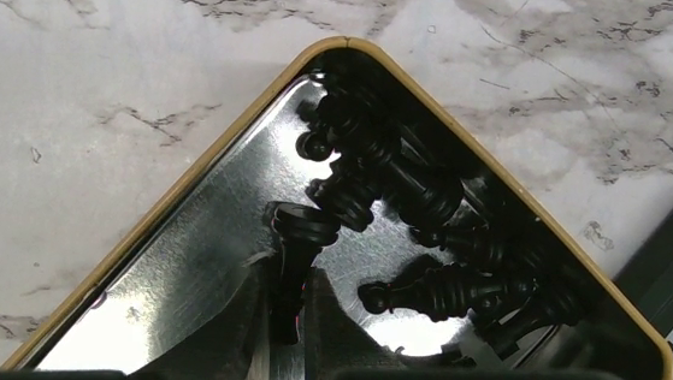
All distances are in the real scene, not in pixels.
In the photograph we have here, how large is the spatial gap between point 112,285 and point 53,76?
61 millimetres

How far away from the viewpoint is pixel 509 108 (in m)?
0.162

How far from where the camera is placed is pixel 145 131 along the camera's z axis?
0.485 feet

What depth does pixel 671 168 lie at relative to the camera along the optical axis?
171 millimetres

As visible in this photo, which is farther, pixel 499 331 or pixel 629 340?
pixel 499 331

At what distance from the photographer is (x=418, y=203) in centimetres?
14.2

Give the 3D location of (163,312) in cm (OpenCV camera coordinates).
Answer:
(-5.1, 3.6, 15.1)

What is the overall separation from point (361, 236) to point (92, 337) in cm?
8.5

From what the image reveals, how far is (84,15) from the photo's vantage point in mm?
143

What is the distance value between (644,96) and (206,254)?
0.144 m

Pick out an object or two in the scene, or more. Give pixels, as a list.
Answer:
- gold tin [198, 165]

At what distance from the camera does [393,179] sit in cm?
14.1

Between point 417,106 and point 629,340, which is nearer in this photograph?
point 417,106

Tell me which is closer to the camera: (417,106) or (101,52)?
(417,106)

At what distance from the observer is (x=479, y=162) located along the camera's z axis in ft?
0.376

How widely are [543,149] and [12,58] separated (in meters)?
0.157

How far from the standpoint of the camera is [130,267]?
0.147 meters

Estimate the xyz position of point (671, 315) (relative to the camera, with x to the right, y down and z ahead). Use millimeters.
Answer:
(100, 38, 157)
